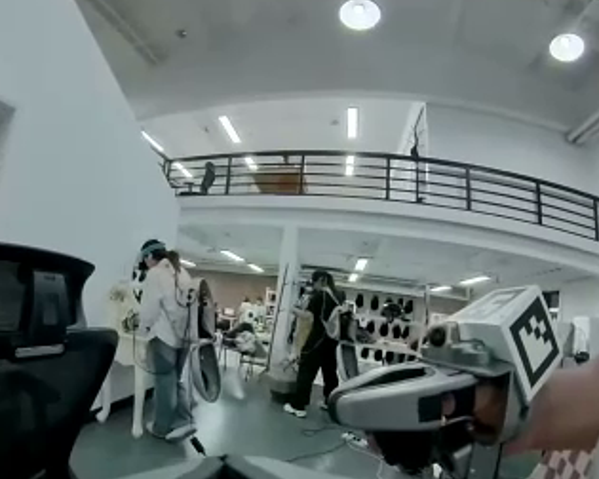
Operator: Point (288, 122) — depth?
(A) 2.1 metres
(B) 3.9 metres
(C) 7.2 metres
(D) 13.5 metres
Robot: C
Operator: How far from the camera would you say point (164, 105) is?
(A) 2.9 metres
(B) 11.1 metres
(C) 5.7 metres
(D) 21.6 metres
Robot: C
Operator: For point (33, 343) and point (221, 198), which is farther from the camera?
(A) point (33, 343)
(B) point (221, 198)
Robot: B
Operator: From point (221, 198), how far is point (352, 170)?
(A) 1.0 metres
(B) 2.2 metres
(C) 0.5 metres
(D) 4.8 metres
Robot: B
Operator: Is point (69, 114) more remote from the camera than point (352, 170)?
(A) Yes
(B) No
Robot: B
